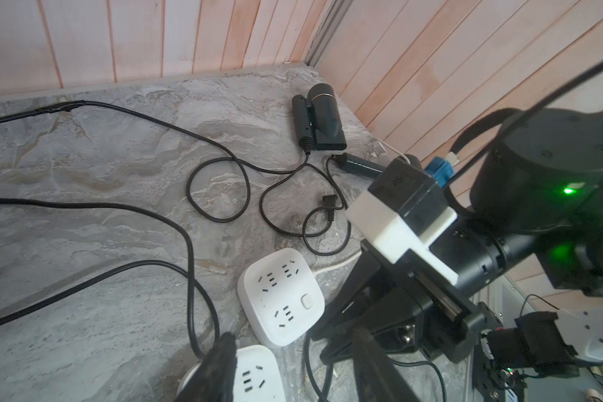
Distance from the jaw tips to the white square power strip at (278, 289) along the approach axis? 0.156 metres
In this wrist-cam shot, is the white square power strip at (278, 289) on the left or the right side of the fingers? left
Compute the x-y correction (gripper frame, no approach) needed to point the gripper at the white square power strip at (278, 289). 0.020 metres to the left, 0.131 metres down
